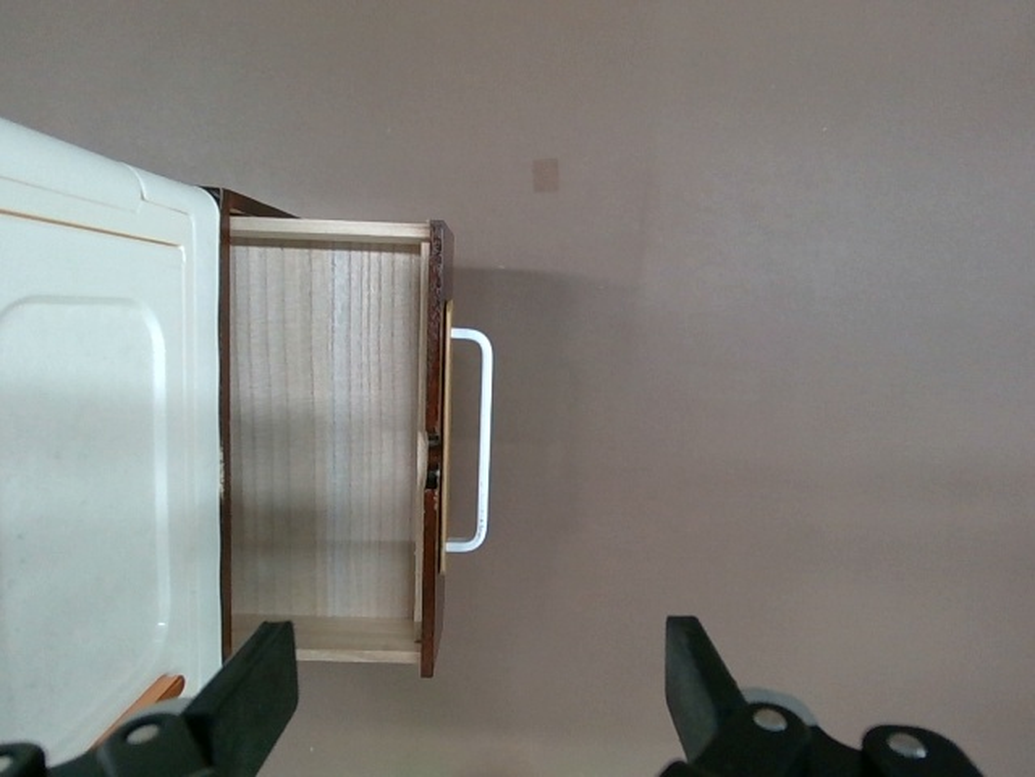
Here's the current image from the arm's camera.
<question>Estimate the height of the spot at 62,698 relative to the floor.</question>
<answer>13.9 inches</answer>
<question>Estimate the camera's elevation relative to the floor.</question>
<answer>23.9 inches</answer>
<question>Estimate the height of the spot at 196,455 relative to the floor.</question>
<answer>9.4 inches</answer>
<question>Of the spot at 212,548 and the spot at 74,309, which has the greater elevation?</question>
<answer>the spot at 74,309</answer>
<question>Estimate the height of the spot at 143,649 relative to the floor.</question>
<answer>11.6 inches</answer>
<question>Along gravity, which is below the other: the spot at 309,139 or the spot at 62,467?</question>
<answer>the spot at 309,139</answer>
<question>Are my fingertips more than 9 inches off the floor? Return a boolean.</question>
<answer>true</answer>
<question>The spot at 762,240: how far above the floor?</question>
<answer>0.0 inches</answer>
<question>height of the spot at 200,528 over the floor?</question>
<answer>9.3 inches</answer>
